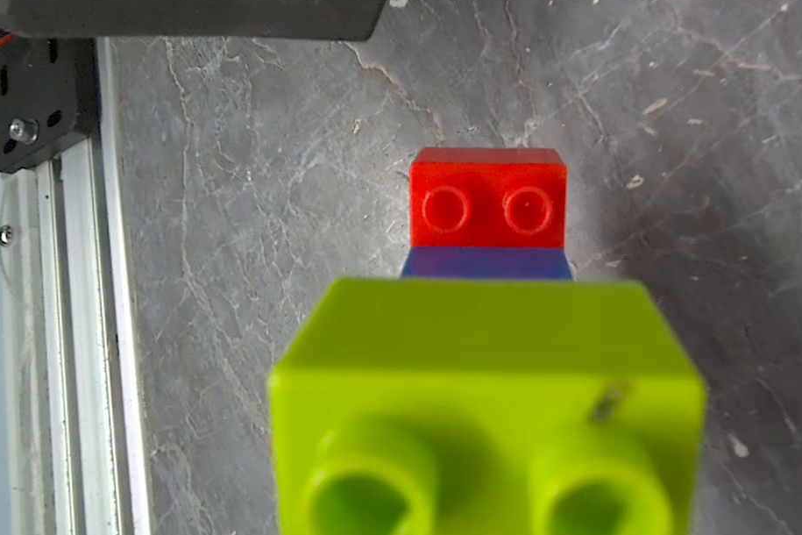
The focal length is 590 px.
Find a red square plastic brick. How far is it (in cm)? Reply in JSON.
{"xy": [485, 194], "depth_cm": 11.6}
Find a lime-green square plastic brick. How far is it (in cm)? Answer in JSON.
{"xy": [491, 413], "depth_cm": 5.0}
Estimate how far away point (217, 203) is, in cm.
24.1
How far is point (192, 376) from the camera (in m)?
0.235
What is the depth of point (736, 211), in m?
0.160
